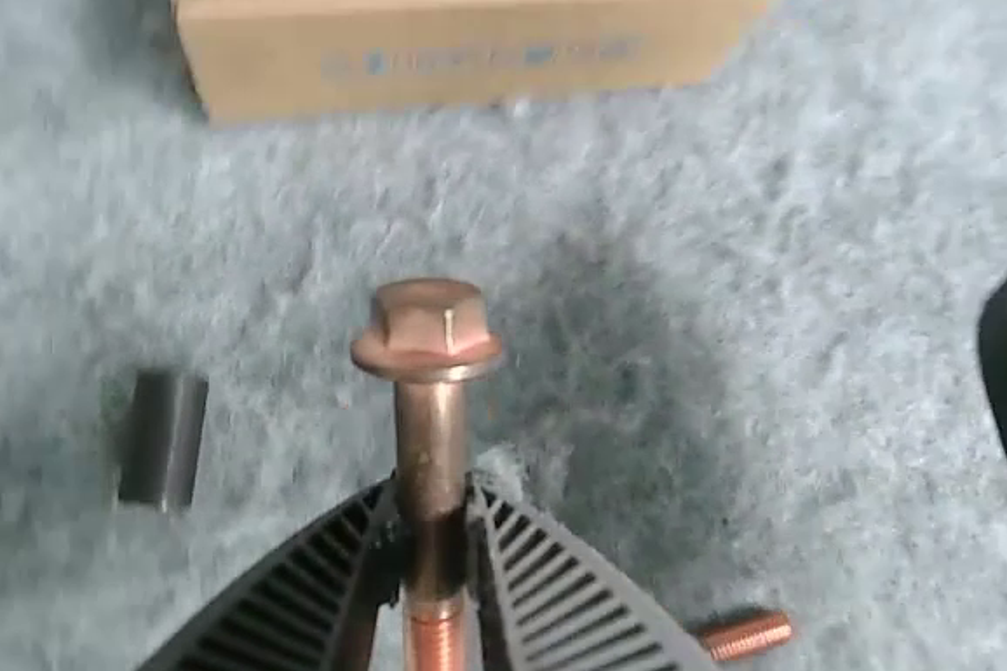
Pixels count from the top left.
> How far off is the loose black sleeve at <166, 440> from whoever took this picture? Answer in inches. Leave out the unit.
9
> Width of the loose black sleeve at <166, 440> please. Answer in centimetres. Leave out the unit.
2
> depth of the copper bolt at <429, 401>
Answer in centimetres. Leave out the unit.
11
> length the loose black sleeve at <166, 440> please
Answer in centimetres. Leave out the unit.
4
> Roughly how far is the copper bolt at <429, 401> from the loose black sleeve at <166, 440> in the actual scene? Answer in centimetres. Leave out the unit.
13
